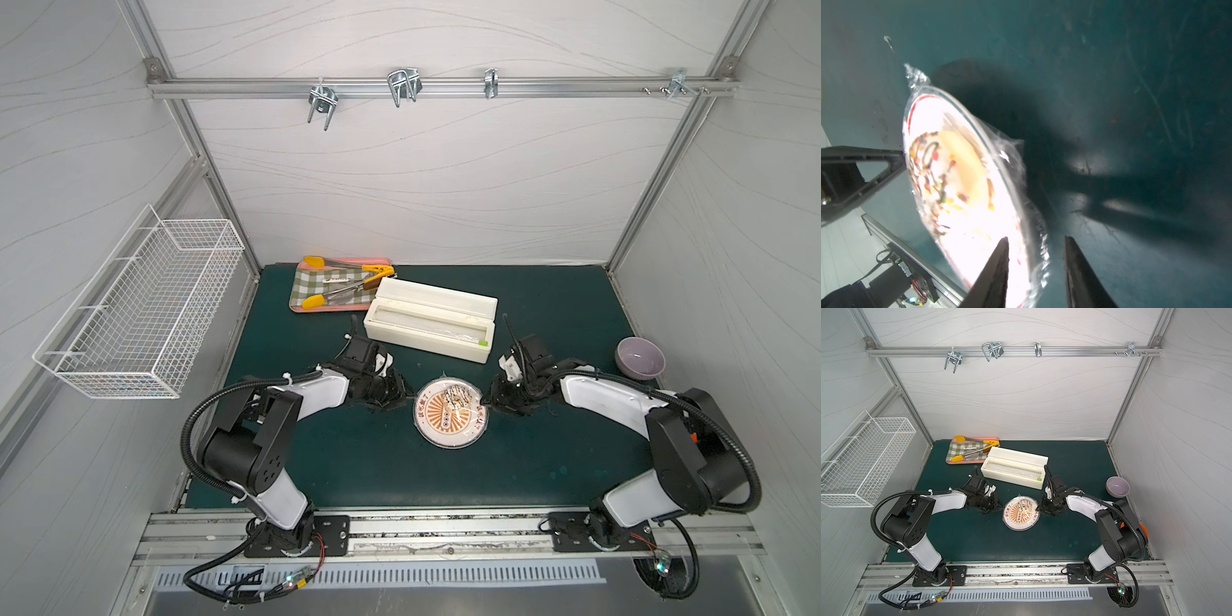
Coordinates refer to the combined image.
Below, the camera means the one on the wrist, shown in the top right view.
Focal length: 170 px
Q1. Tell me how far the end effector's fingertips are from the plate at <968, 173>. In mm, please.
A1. 60 millimeters

